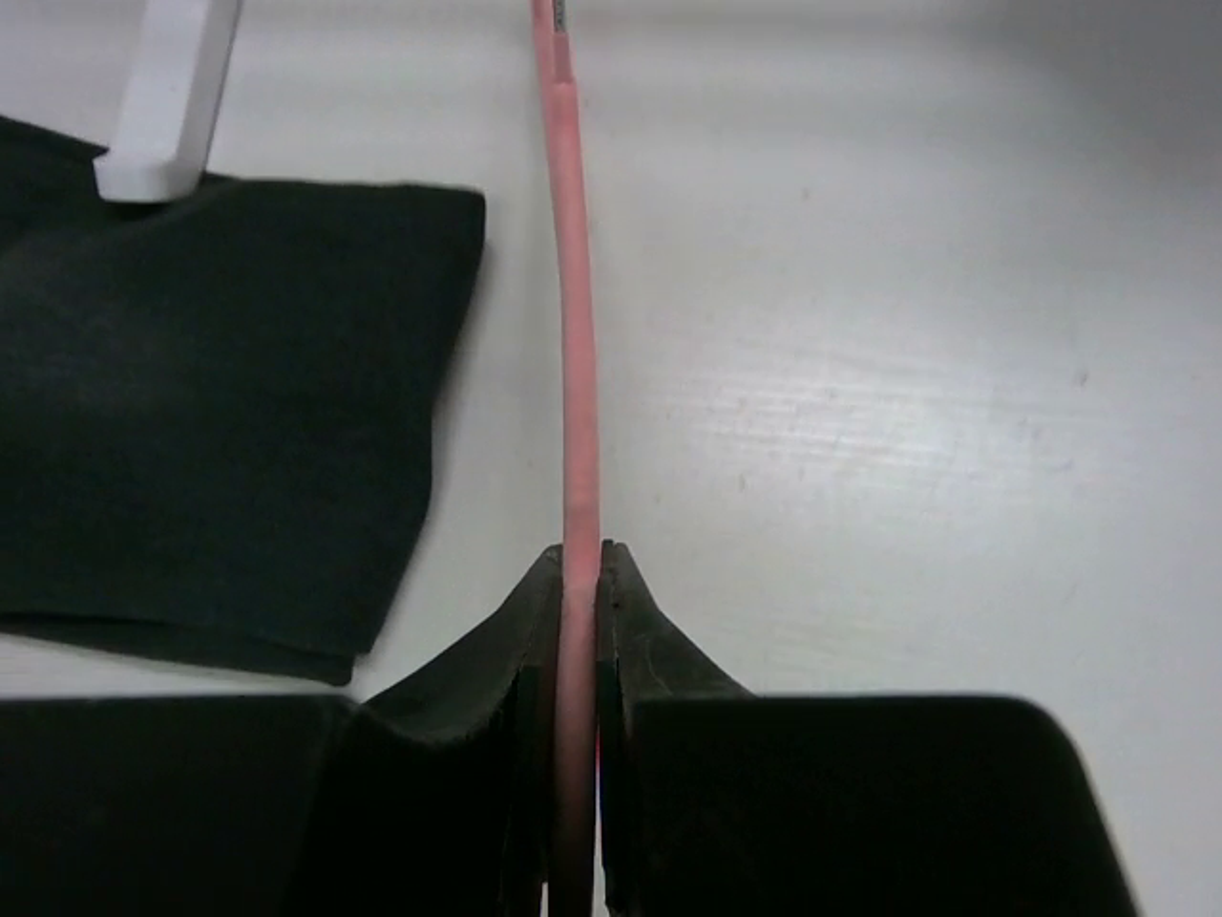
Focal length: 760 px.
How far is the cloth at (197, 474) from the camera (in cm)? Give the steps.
True span ≈ 19.2 cm
Opposite edges: (169, 658), (242, 180)
Span in the image = √((242 - 169)² + (658 - 180)²) = 484 px
Depth = focal length · true span / span in the image = 760 · 19.2 / 484 = 30.1 cm
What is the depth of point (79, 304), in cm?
30.9
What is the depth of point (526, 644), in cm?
9.4
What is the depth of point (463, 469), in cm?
29.1
